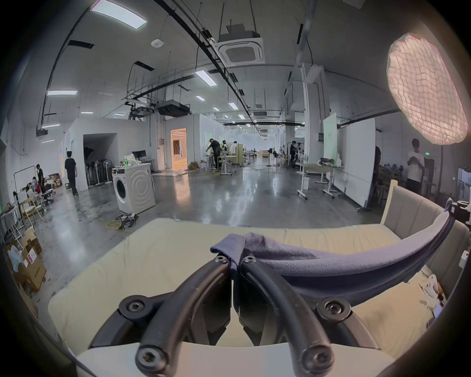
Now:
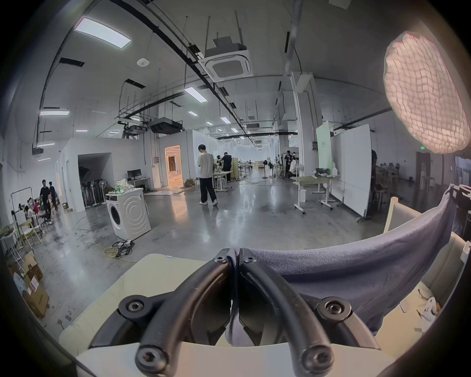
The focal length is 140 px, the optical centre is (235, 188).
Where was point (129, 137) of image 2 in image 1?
[135, 118]
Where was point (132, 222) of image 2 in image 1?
[137, 196]
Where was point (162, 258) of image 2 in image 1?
[170, 222]
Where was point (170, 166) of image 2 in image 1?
[174, 149]
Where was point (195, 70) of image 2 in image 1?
[208, 54]
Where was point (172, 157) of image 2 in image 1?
[177, 141]
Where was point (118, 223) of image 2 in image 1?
[123, 197]
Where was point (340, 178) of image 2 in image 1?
[343, 169]
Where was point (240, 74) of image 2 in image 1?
[252, 60]
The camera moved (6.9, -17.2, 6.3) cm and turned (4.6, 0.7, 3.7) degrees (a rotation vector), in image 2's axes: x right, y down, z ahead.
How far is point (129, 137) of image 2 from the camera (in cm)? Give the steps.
Same point in image 1: (135, 118)
Lens distortion: too large to triangulate
Depth by eye ≈ 576.2 cm
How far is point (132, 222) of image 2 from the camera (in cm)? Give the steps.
Same point in image 1: (137, 196)
Lens distortion: too large to triangulate
Depth by eye ≈ 192.1 cm
